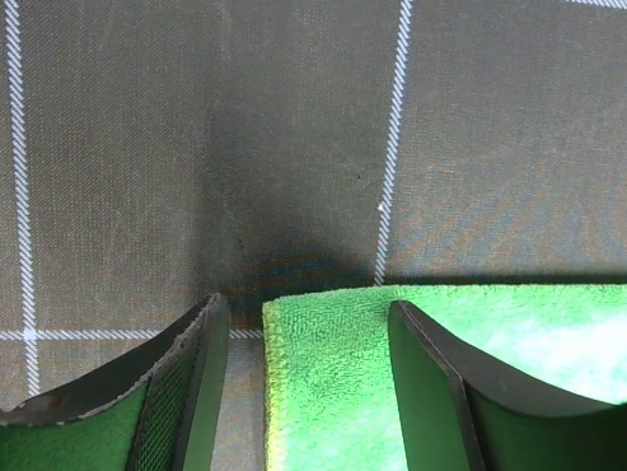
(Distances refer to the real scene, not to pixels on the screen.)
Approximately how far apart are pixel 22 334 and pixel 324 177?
0.328ft

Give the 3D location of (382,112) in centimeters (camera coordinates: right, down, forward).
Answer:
(2.0, -3.6, 14.9)

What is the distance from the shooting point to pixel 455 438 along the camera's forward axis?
8.0cm

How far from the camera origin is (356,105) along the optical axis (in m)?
0.15

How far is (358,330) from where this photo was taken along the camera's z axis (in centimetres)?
15.3

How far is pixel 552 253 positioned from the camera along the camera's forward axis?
0.17m

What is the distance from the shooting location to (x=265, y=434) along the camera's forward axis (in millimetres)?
159

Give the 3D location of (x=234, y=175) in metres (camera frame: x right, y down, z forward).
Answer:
(-0.023, -0.017, 0.146)

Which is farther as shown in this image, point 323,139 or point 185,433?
point 323,139

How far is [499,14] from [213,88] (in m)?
0.09

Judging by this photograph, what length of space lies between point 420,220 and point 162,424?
3.98 inches

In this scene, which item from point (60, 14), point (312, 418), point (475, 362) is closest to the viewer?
point (475, 362)

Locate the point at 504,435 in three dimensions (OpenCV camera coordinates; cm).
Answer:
(2.4, 2.5, 6.1)

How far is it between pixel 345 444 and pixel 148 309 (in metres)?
0.08

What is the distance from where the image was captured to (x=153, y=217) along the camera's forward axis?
14.4cm

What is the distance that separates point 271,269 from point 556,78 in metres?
0.11

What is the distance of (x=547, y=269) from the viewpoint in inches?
6.66

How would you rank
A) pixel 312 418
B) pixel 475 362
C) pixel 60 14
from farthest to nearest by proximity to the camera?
pixel 312 418
pixel 60 14
pixel 475 362

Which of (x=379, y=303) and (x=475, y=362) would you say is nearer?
(x=475, y=362)

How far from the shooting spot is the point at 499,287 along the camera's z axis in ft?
0.53

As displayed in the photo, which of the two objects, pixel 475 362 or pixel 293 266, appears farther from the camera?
pixel 293 266

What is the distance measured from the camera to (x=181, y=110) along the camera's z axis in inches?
5.50

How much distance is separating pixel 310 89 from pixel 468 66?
0.159 feet
